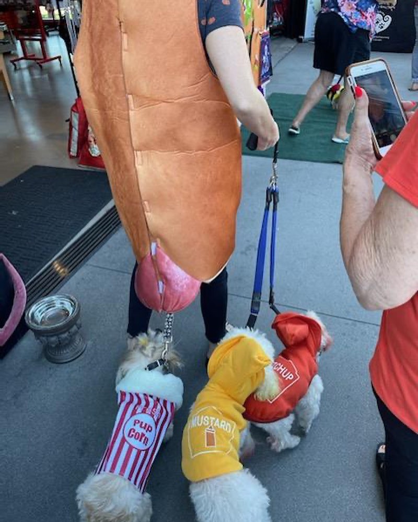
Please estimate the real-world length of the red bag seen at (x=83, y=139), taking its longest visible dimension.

Roughly 1.3 feet.

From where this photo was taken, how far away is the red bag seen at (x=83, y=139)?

Roughly 11.7 feet.

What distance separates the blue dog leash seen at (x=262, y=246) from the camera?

Roughly 6.4 feet.

